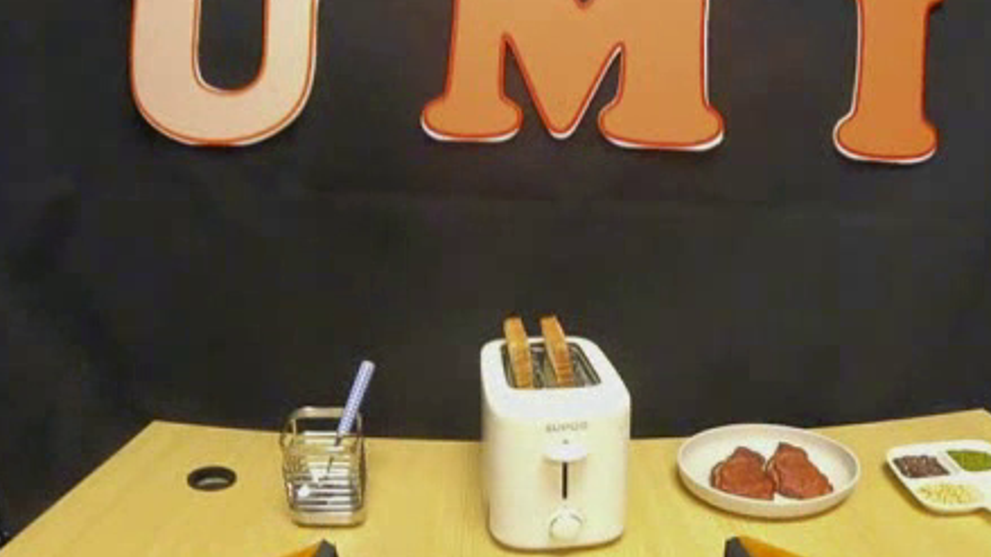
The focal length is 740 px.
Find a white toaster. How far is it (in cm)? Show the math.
Location: (549, 425)
Edges: (481, 445), (628, 441)
Size in pixels = √((628 - 481)² + (445 - 441)²) = 147 px
True size ≈ 11.8 cm
Distance from the camera = focal length × true size / size in pixels = 740 × 11.8 / 147 = 59.4 cm
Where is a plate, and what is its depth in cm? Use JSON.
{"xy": [759, 436], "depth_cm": 77.4}
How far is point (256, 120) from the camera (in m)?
0.814
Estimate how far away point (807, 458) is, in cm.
72.0
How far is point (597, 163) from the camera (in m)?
0.830
